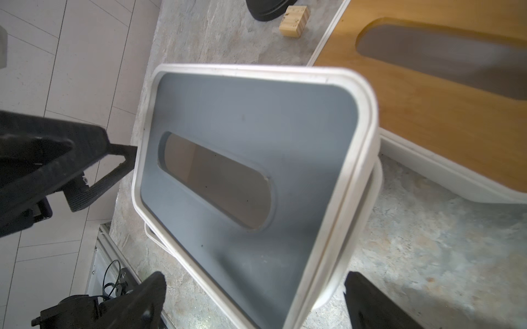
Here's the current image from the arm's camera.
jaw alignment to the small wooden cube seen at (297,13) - 5.4 centimeters right / 15.9 centimeters up.
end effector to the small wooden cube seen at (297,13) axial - 25.1 centimeters.
